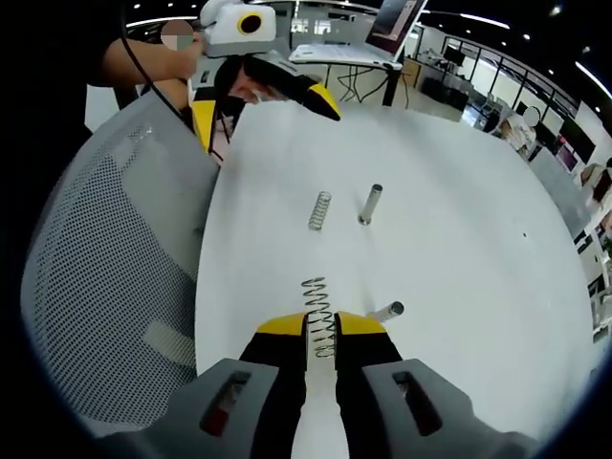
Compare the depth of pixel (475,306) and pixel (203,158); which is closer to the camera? pixel (475,306)
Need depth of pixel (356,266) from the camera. about 8.3 inches
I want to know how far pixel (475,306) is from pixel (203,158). about 17.2 inches
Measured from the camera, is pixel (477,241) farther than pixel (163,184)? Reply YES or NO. YES
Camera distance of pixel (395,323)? about 6.9 inches
